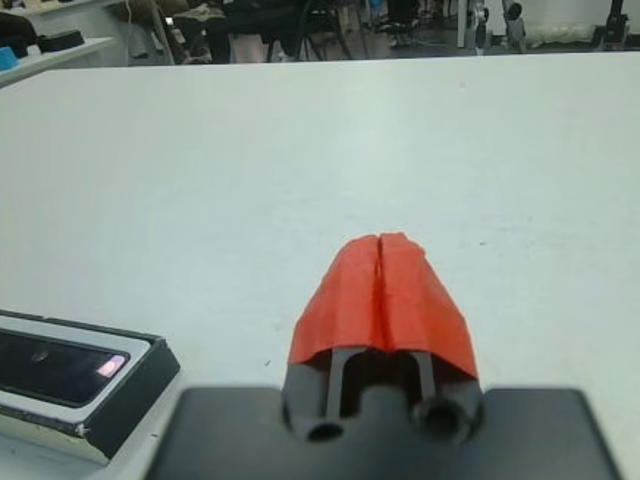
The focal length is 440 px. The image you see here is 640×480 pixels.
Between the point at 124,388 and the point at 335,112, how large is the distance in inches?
14.90

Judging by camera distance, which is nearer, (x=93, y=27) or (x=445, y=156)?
(x=445, y=156)

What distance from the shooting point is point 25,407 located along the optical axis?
0.572 ft

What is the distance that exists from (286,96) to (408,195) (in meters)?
0.316

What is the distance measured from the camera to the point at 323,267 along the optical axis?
25.0 cm

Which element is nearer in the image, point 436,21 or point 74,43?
point 74,43

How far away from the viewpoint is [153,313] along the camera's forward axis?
244 mm

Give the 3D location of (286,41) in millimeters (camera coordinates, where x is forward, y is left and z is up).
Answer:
(2814, 185, 1180)

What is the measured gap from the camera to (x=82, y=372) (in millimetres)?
186

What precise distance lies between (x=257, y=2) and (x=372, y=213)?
9.197 feet

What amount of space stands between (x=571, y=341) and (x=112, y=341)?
0.198 m

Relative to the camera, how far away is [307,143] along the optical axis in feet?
1.392

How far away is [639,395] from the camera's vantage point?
5.69 inches

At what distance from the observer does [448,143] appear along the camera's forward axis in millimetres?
373

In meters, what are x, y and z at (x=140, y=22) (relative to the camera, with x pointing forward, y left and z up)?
(3.450, 1.251, 1.521)

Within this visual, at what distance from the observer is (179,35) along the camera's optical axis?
3424 millimetres

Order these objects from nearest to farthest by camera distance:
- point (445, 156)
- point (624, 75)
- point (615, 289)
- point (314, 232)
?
point (615, 289), point (314, 232), point (445, 156), point (624, 75)

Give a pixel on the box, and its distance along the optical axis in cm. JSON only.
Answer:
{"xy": [113, 400], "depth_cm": 17.3}
